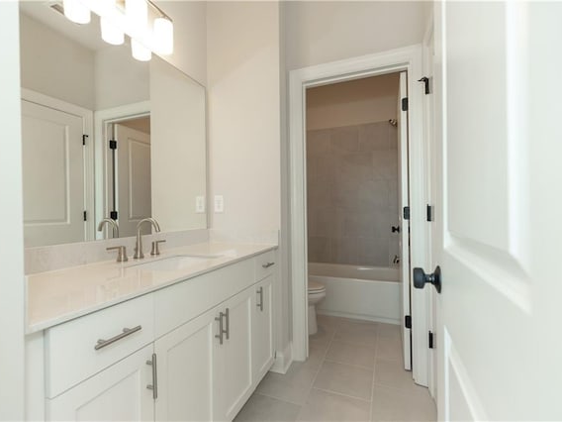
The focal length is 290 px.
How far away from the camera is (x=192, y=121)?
2014 mm

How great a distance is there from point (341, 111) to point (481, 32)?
3.56 metres

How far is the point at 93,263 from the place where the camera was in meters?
1.29

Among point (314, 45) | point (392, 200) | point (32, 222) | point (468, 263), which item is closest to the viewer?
point (468, 263)

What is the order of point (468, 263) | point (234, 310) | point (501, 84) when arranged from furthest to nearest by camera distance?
point (234, 310), point (468, 263), point (501, 84)

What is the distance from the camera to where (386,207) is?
11.5ft

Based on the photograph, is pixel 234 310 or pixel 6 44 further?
pixel 234 310

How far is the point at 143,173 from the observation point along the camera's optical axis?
1.65 meters

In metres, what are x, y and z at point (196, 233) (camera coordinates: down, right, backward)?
(0.16, -0.59, -1.99)

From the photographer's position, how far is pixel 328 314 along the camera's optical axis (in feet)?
9.67

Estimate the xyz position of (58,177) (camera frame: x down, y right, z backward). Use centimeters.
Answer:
(-14, -95, -120)

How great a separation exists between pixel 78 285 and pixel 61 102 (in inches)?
32.7

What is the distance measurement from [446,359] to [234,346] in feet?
3.27

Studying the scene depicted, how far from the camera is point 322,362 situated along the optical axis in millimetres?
2044

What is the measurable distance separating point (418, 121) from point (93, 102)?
180 cm

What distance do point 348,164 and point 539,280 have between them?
3.56 m

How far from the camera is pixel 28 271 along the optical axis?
1050 millimetres

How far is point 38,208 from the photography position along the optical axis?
1106 mm

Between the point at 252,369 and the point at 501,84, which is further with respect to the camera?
the point at 252,369

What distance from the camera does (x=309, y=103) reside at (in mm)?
3808

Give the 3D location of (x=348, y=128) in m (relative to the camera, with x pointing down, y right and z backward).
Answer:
(-1.05, 0.86, -3.70)

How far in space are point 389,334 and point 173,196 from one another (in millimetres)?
2099

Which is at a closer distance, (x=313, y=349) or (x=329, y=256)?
(x=313, y=349)
